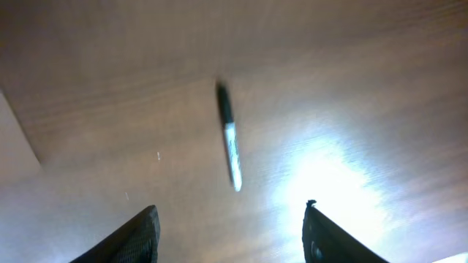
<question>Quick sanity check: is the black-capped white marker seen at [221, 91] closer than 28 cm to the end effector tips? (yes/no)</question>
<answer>Yes</answer>
